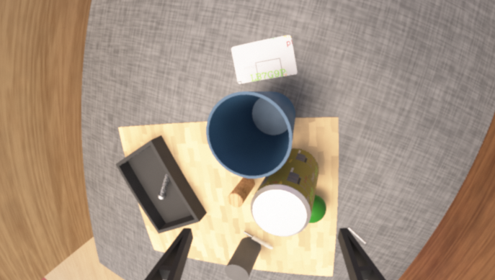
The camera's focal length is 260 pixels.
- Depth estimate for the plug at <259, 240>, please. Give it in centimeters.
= 42.6
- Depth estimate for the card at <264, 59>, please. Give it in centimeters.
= 34.4
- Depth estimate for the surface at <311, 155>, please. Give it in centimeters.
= 35.2
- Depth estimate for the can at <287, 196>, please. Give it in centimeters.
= 25.5
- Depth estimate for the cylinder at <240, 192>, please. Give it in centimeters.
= 35.7
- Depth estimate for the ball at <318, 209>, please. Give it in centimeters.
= 34.1
